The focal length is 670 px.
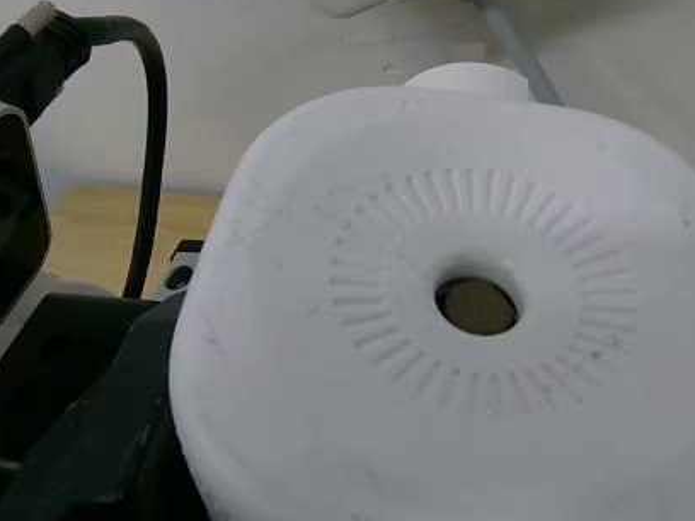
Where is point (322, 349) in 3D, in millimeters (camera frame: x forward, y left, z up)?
(62, 2, -8)

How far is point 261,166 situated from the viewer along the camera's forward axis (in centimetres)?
7.0

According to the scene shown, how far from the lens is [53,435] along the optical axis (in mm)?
66

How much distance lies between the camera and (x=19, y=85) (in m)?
0.112

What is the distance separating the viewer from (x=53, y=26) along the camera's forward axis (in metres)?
0.119

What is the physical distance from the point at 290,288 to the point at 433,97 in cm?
2.9

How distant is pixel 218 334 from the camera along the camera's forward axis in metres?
0.061

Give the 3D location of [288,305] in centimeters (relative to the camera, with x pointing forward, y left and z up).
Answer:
(6.3, 0.5, -0.4)

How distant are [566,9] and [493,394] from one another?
0.601 ft

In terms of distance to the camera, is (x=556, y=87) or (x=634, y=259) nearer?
(x=634, y=259)

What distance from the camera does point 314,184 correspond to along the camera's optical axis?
2.71 inches

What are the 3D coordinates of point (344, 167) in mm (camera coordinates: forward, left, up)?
(70, 0, 10)

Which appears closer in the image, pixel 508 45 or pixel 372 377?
pixel 372 377

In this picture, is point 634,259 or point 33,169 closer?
point 634,259

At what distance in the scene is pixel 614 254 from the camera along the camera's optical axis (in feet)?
0.219

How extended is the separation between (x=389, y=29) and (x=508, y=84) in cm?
16.9

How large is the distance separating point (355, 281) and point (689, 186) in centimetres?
3.8

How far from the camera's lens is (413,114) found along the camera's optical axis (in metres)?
0.074

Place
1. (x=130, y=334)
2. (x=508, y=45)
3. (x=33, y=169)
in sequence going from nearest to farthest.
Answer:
(x=130, y=334)
(x=33, y=169)
(x=508, y=45)

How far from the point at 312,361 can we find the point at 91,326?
0.077m

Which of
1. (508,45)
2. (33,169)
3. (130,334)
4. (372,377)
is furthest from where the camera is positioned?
(508,45)

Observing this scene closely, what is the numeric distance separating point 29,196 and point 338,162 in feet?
0.195

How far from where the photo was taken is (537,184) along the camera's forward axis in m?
0.071
